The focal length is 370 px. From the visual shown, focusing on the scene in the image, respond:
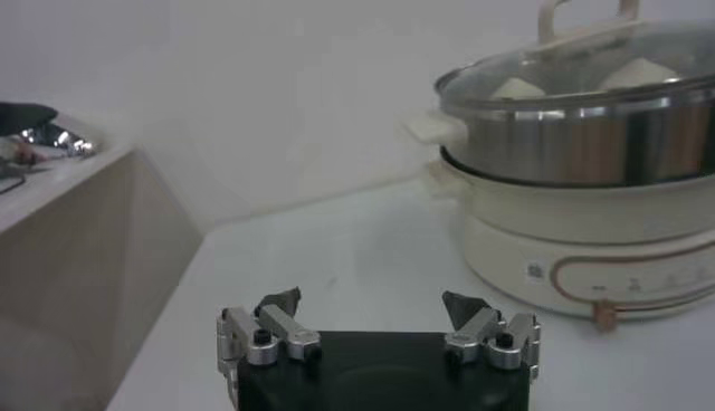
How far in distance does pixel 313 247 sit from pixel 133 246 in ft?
1.380

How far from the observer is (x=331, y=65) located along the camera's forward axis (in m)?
0.625

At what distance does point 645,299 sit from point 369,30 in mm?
525

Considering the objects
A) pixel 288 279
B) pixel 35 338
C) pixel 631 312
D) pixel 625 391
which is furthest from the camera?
pixel 35 338

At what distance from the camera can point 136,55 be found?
0.594m

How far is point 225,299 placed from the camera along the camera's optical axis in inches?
19.96

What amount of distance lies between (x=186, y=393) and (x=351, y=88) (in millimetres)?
509

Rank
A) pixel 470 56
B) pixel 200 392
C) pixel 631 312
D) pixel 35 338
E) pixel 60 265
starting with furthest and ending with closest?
pixel 35 338, pixel 60 265, pixel 470 56, pixel 200 392, pixel 631 312

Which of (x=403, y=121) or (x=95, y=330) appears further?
(x=95, y=330)

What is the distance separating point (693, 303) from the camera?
12.57 inches

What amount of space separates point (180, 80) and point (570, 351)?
2.184ft

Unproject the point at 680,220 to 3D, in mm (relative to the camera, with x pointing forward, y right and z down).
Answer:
(278, 247, 11)

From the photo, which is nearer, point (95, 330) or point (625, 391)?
point (625, 391)

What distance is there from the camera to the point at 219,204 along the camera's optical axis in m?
0.721

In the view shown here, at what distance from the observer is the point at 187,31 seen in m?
0.585

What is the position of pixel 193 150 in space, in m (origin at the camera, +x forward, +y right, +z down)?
(0.672, -0.303, -0.104)

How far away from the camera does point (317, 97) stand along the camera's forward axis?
647 millimetres

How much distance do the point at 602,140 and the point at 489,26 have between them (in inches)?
17.32

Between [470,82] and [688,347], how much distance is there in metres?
0.328

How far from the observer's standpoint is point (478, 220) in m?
0.387

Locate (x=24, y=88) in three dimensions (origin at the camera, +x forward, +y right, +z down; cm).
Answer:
(60.2, -55.4, -19.5)

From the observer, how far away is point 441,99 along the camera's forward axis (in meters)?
0.364

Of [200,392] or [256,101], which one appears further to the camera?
[256,101]
